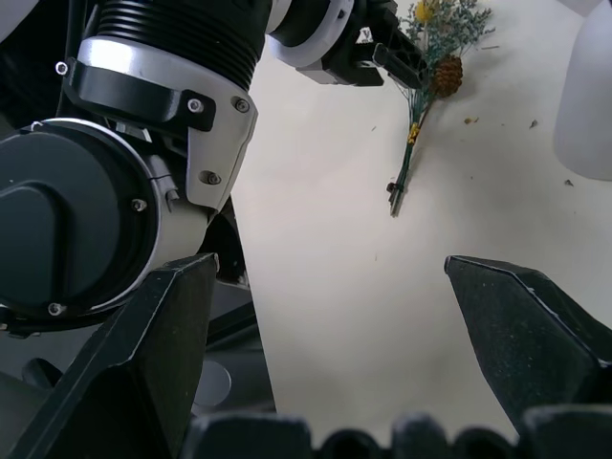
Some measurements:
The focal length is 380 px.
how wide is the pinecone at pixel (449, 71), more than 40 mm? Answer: No
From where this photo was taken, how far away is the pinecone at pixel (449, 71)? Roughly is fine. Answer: About 34 cm
